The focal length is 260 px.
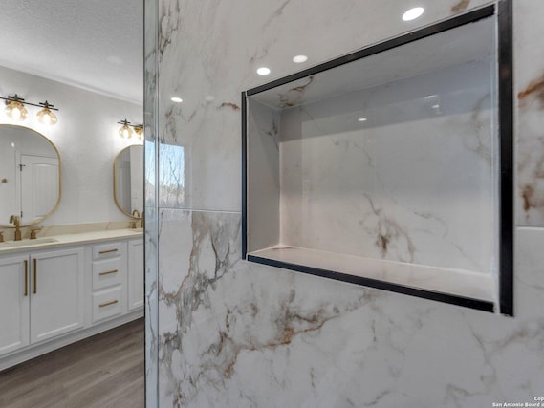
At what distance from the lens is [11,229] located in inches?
88.4

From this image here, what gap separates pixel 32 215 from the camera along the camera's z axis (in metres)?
2.35

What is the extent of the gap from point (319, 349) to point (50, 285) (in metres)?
2.43

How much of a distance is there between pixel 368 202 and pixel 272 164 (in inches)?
10.3

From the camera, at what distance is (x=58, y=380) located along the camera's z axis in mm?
1761

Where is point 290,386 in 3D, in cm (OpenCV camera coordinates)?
(4, 40, 58)

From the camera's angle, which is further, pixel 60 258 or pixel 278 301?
pixel 60 258

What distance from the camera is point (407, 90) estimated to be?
1.67ft

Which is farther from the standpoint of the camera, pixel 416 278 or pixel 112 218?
pixel 112 218

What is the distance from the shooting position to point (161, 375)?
0.90 metres

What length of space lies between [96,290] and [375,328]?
103 inches

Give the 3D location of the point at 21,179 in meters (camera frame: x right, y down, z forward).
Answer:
(-2.24, -0.22, 2.30)

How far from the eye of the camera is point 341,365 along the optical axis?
504 millimetres

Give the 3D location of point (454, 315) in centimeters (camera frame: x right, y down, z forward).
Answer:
(27, 17, 39)

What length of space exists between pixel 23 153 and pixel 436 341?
321 centimetres

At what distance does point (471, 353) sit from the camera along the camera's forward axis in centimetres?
38

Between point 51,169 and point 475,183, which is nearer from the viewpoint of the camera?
point 475,183

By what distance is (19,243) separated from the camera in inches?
84.2

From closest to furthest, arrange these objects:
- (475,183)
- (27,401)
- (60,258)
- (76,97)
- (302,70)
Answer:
(475,183) < (302,70) < (27,401) < (60,258) < (76,97)

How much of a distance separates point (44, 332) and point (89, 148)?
1741mm

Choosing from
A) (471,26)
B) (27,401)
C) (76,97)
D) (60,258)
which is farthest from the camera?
(76,97)

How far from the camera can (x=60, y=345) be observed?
2169 millimetres

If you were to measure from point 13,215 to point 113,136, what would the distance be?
3.92 feet
